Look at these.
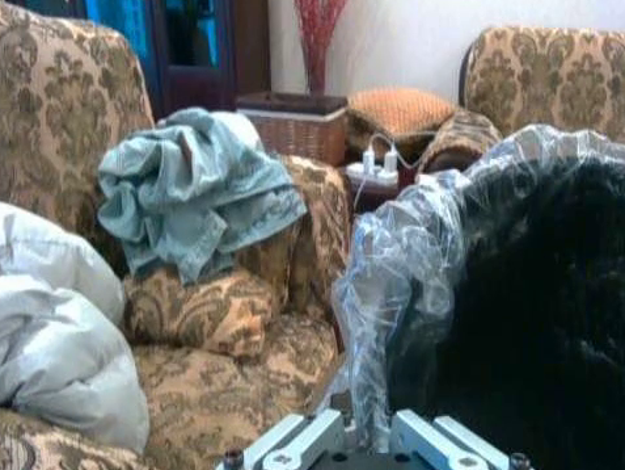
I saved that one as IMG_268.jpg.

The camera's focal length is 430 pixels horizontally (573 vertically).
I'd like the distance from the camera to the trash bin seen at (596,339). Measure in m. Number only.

0.240

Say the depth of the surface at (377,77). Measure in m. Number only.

2.405

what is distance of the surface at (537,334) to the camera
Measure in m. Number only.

0.254

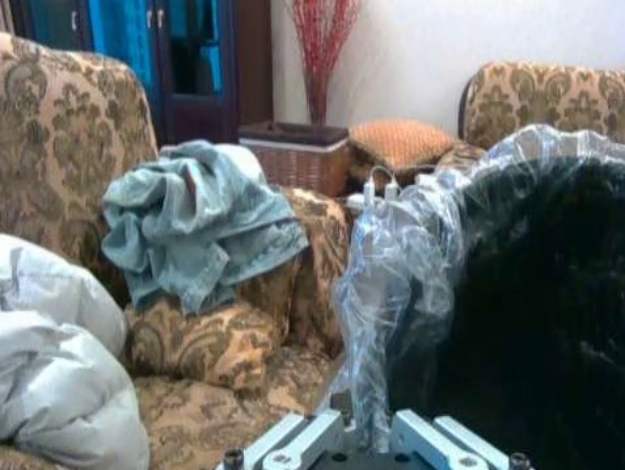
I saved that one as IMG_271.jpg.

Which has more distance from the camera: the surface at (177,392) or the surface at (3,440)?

surface at (177,392)

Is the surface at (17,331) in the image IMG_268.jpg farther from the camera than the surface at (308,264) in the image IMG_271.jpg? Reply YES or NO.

NO.

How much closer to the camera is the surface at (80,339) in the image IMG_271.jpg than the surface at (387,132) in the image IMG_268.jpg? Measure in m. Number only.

1.228

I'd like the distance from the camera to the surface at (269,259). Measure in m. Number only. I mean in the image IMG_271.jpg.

1.063

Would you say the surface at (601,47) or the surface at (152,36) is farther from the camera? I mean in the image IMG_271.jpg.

surface at (152,36)

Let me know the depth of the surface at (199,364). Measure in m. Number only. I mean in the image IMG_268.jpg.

0.904

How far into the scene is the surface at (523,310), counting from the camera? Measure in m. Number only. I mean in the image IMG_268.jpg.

0.250

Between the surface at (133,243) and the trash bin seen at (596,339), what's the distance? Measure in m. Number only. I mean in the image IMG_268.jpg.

0.995

